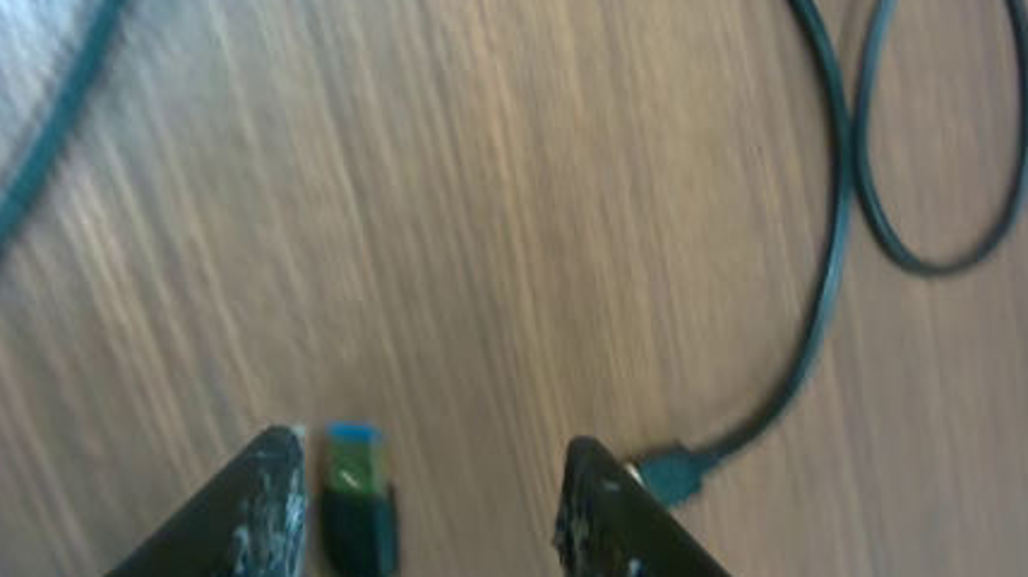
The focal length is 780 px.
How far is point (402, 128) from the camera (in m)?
0.173
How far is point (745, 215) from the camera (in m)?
0.241
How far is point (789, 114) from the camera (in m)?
0.253
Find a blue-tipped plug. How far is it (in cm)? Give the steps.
Location: (356, 484)
Edge pixels: (323, 525), (395, 525)
Apparent size = 395 - 323 = 72 px
True size ≈ 1.5 cm
Depth = focal length · true size / apparent size = 780 · 1.5 / 72 = 16.2 cm
